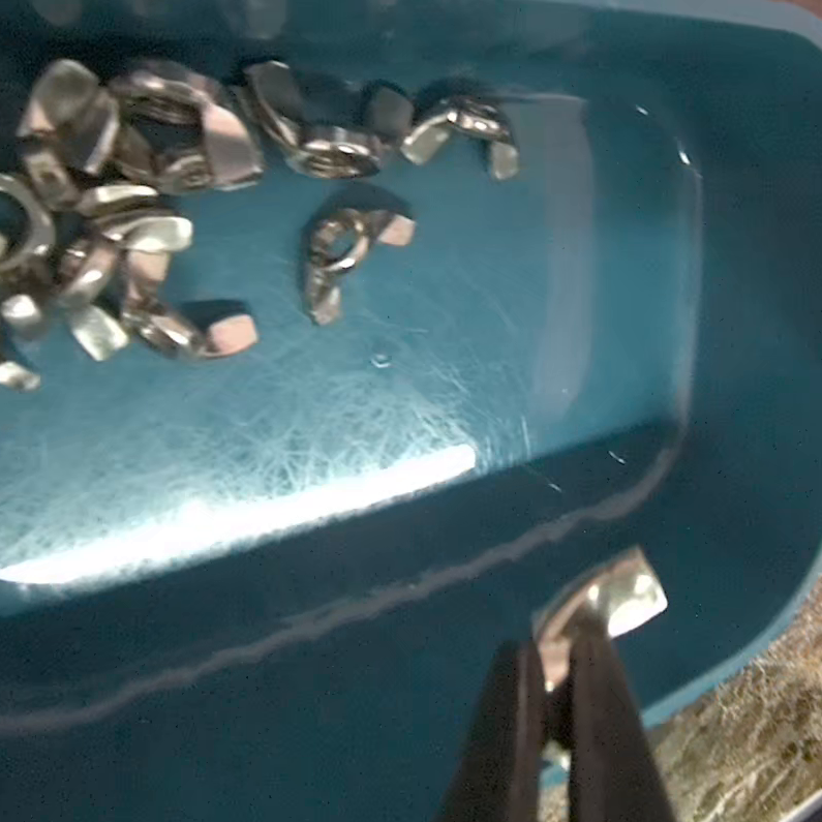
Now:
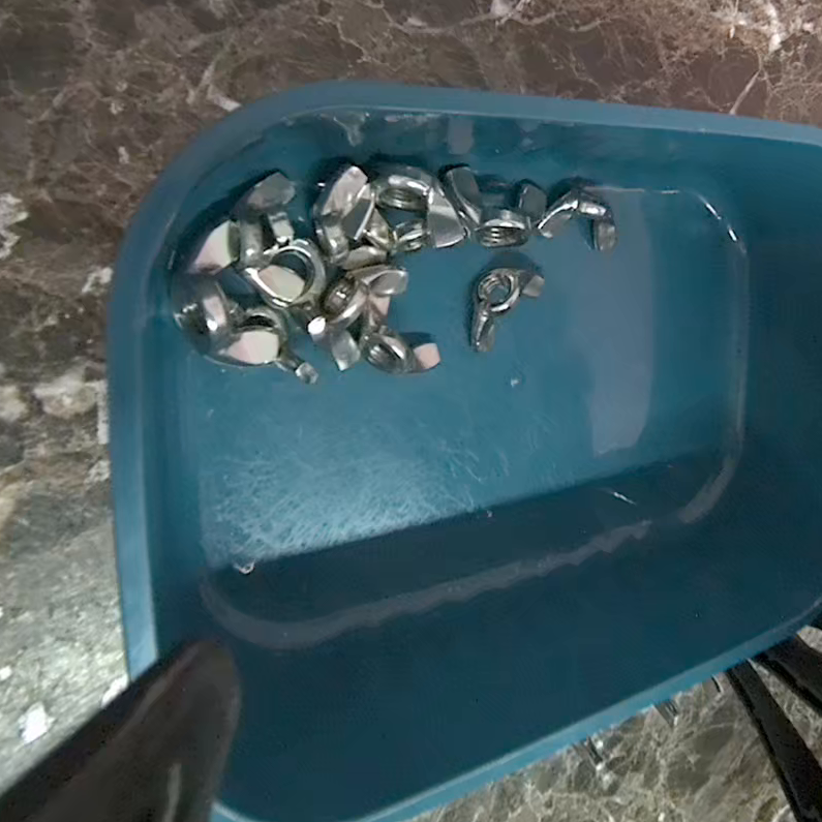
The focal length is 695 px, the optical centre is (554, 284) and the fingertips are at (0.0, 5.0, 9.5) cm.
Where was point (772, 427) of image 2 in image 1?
[731, 392]
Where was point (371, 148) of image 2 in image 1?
[99, 28]
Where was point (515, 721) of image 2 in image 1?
[385, 804]
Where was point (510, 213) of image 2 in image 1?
[346, 131]
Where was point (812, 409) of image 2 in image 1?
[782, 369]
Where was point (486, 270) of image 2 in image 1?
[324, 211]
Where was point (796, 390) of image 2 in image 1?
[762, 346]
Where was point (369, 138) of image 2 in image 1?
[95, 11]
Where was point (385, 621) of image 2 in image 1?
[198, 677]
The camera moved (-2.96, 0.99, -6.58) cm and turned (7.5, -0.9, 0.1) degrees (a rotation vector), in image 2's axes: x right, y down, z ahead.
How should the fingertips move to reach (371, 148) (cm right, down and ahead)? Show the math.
Same point in image 1: (99, 28)
Lens distortion: small
Corrected for the turn = (99, 28) rotated by (-7.5, 0.9, -0.1) degrees = (131, 130)
Parallax in x = 131 - 371 = -240 px
Pixels from centre = 131 - 554 = -423 px
Depth = (focal length × move right - pixels from centre × move ahead) / parallax = (695 × (-2.96) - (-423) × (-6.58)) / (-240) = (-2057.2 - 2783.34) / (-240) = -4840.54 / (-240) = 20.2 cm
Right of the camera ≈ -5.3 cm
Down from the camera ≈ -3.7 cm
Offset = (right, down, depth) - fingertips = (-5.3, -3.7, 20.2) - (0.0, 5.0, 9.5) = (-5.3, -8.7, 10.7) cm
Would the fingertips close on that exact spot? no
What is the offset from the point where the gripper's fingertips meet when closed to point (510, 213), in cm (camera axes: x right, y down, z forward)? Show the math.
Same point in image 1: (346, 131)
Lens distortion: small
Corrected for the turn = (346, 131) rotated by (-7.5, 0.9, -0.1) degrees = (362, 225)
Parallax in x = 362 - 510 = -148 px
Pixels from centre = 362 - 554 = -192 px
Depth = (focal length × move right - pixels from centre × move ahead) / parallax = (695 × (-2.96) - (-192) × (-6.58)) / (-148) = (-2057.2 - 1263.36) / (-148) = -3320.56 / (-148) = 22.4 cm
Right of the camera ≈ -1.4 cm
Down from the camera ≈ -2.1 cm
Offset = (right, down, depth) - fingertips = (-1.4, -2.1, 22.4) - (0.0, 5.0, 9.5) = (-1.4, -7.1, 12.9) cm
Would the fingertips close on that exact spot? no
